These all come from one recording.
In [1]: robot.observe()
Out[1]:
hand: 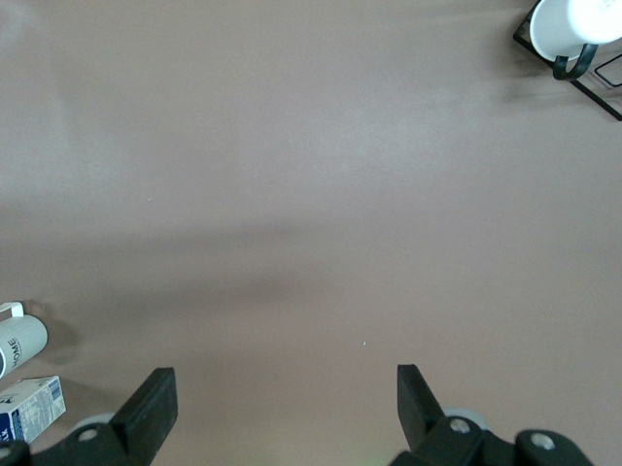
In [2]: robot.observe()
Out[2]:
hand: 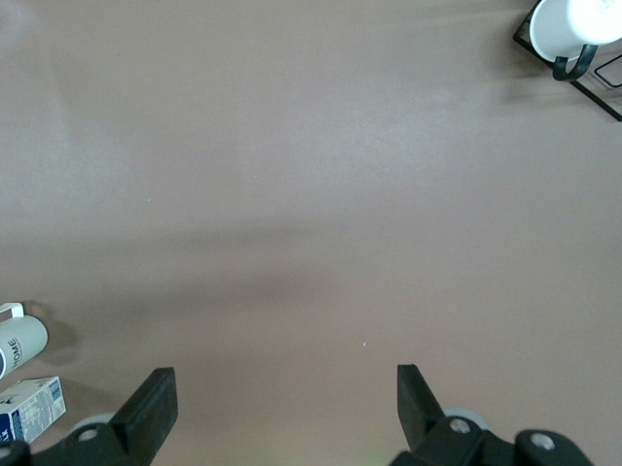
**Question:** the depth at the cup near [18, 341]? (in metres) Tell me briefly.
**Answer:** Roughly 0.596 m from the viewpoint.

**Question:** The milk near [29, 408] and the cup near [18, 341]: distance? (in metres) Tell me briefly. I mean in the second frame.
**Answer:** Looks like 0.109 m.

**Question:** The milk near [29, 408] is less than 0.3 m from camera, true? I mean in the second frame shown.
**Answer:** no

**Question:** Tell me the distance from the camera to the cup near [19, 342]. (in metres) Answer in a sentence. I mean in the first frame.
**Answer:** The cup near [19, 342] sits about 0.597 m away.

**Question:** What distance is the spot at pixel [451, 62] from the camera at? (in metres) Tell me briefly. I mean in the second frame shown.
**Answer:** Maybe 0.578 m.

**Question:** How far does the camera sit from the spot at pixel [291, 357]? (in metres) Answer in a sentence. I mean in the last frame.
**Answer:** It's about 0.658 m away.

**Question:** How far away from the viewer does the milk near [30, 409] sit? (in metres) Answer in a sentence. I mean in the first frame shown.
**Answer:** The camera is 0.600 m from the milk near [30, 409].

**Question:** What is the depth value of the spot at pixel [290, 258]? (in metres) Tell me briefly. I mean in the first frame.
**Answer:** Estimated at 0.631 m.

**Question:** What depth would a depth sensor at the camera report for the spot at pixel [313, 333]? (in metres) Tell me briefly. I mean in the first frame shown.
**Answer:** 0.651 m.

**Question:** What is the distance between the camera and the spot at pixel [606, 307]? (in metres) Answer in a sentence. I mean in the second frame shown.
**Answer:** The spot at pixel [606, 307] sits about 0.633 m away.

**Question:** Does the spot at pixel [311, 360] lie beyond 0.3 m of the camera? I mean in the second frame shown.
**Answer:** yes

